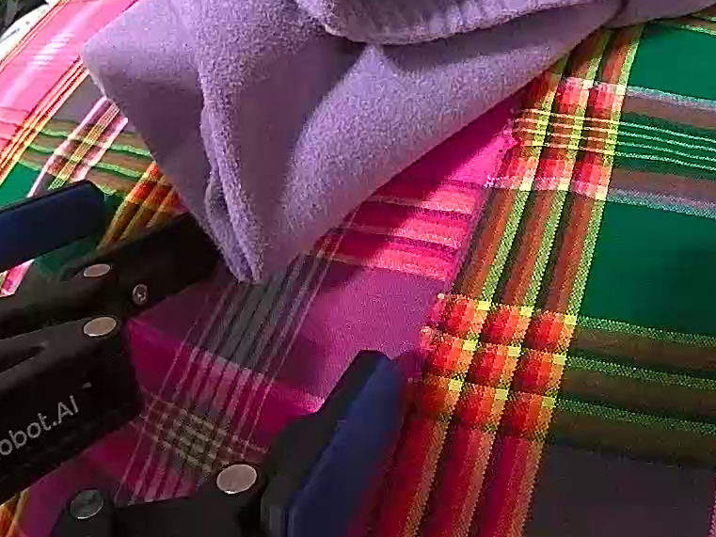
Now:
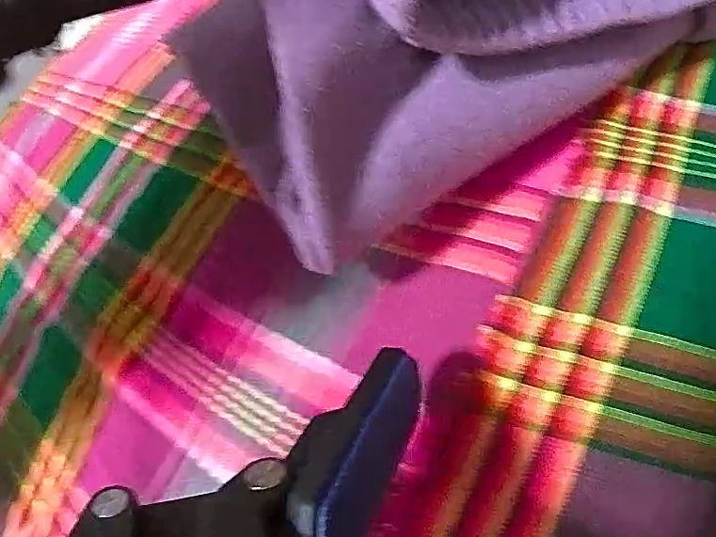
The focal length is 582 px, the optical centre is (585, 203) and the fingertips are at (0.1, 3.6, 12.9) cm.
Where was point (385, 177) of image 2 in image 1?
[313, 176]
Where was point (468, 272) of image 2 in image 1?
[403, 272]
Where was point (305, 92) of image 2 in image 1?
[227, 91]
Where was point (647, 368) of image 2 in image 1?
[599, 356]
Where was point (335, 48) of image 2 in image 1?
[256, 43]
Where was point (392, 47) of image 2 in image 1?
[315, 39]
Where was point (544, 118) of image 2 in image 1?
[472, 108]
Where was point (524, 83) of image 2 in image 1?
[449, 72]
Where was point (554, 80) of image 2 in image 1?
[480, 68]
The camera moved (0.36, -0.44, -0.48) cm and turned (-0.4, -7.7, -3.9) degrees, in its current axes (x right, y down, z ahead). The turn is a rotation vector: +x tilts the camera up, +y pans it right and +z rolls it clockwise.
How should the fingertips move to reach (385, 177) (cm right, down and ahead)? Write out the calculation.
Same point in image 1: (313, 176)
Lens distortion: too large to triangulate
Estimated depth ≈ 13.6 cm
Right of the camera ≈ -4.9 cm
Down from the camera ≈ -0.6 cm
Offset = (right, down, depth) − fingertips = (-4.9, -0.6, 13.6) − (0.1, 3.6, 12.9) = (-5.0, -4.2, 0.7) cm
Would closing now pinch that exact spot? no
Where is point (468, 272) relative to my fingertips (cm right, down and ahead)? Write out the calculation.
Same point in image 1: (403, 272)
Lens distortion: small
Without the rotation = (403, 272) rotated by (0.4, 7.7, 3.9) degrees = (482, 256)
Parallax in y = 256 − 272 = -16 px
Pixels from centre = 256 − 203 = 53 px
Depth = (focal length × move down − pixels from centre × move ahead) / parallax = (582 × (-0.44) − 53 × (-0.48)) / (-16) = (-256.08 − (-25.44)) / (-16) = -230.64 / (-16) = 14.4 cm
Right of the camera = (x − centre x) × depth / focal length = (468 − 585) × 14.4 / 582 = -2.9 cm
Down from the camera = (y − centre y) × depth / focal length = (272 − 203) × 14.4 / 582 = 1.7 cm
Offset = (right, down, depth) − fingertips = (-2.9, 1.7, 14.4) − (0.1, 3.6, 12.9) = (-3.0, -1.9, 1.5) cm
Would closing now pinch that exact spot? no
